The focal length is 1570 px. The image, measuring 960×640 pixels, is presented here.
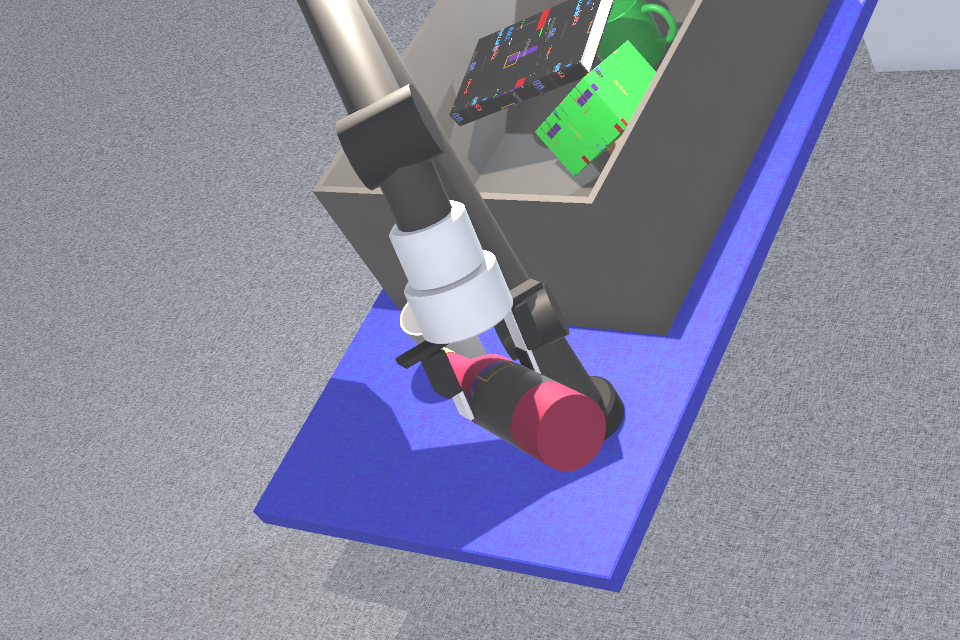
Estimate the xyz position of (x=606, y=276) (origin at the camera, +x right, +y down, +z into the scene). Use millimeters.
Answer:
(140, -48, 1737)

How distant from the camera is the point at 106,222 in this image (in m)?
4.313

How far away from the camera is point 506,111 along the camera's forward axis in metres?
2.156

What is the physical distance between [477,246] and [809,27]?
3.070ft

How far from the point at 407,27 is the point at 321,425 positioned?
2.515m

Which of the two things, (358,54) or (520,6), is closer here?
(358,54)

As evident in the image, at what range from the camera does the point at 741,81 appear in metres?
1.869

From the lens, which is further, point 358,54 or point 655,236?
point 655,236

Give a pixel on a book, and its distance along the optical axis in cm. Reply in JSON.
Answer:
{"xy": [531, 58], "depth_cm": 192.3}

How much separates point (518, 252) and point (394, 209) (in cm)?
58.7

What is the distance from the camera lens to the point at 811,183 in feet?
10.486

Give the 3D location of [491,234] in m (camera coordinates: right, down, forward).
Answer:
(0.011, -0.085, 1.558)

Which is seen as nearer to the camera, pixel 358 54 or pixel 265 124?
pixel 358 54

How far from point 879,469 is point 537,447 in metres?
1.639

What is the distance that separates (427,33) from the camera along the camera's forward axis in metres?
2.010

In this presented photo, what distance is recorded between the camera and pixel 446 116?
2054mm

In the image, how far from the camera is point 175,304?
3.914m

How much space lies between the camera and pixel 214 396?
11.833 feet

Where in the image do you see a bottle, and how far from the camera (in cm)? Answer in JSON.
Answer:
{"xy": [531, 410], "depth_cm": 118.5}
